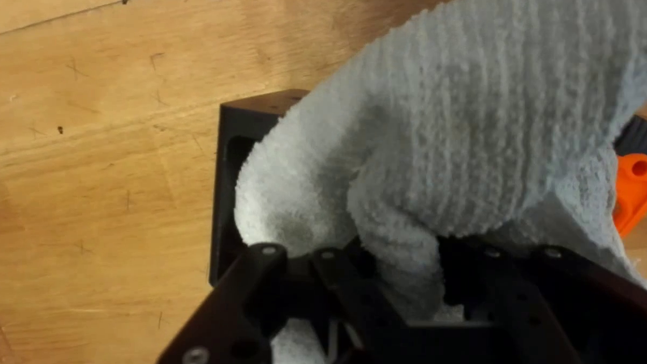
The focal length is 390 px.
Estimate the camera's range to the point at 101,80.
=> In this image, the depth of the point at 101,80 is roughly 293mm.
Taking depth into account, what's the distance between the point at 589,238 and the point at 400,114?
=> In the real scene, the point at 589,238 and the point at 400,114 are separated by 72mm, point to point.
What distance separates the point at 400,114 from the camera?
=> The camera sees the point at 400,114 at a depth of 105mm.
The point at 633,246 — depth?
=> The point at 633,246 has a depth from the camera of 267mm.
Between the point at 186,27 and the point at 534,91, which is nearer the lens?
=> Of the point at 534,91 and the point at 186,27, nearest the camera position is the point at 534,91.
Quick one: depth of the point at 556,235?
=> The distance between the lens and the point at 556,235 is 123mm.
